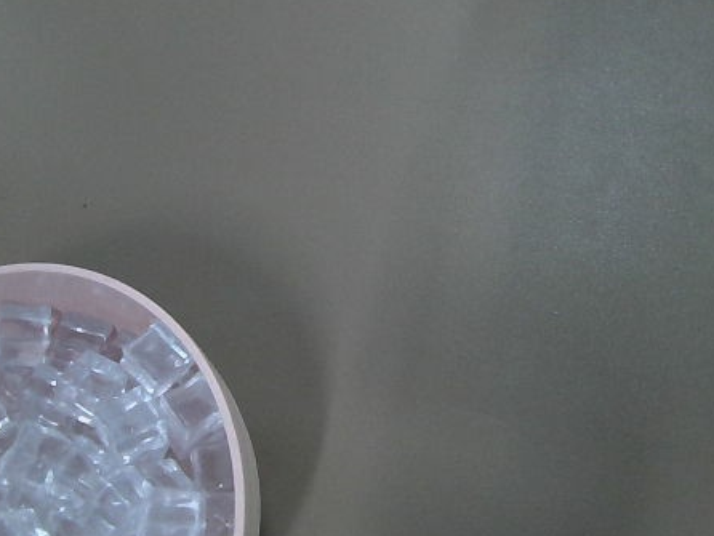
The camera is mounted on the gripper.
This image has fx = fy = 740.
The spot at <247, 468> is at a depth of 279 mm.
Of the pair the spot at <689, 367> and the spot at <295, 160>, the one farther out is the spot at <295, 160>.
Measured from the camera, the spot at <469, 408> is 342 mm away.
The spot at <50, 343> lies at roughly 333 mm from the camera.
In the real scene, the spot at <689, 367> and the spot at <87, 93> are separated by 361 mm, point to point.
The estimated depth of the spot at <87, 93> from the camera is 446 mm.
